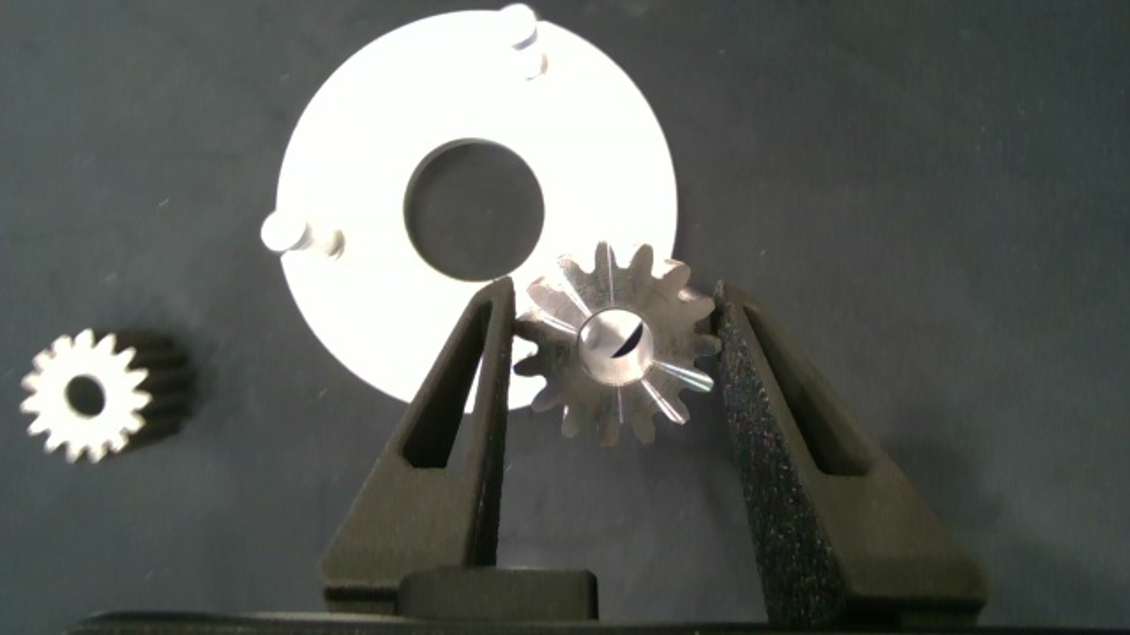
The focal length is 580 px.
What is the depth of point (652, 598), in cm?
20.2
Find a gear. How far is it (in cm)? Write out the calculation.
Pixel: (610, 323)
Edges: (525, 337), (717, 352)
Size in pixels = sqrt((717 - 525)**2 + (352 - 337)**2) = 193 px
Actual size ~ 3.8 cm
Depth = focal length * actual size / size in pixels = 580 * 3.8 / 193 = 11.4 cm
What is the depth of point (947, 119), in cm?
19.8
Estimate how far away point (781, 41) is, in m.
0.199
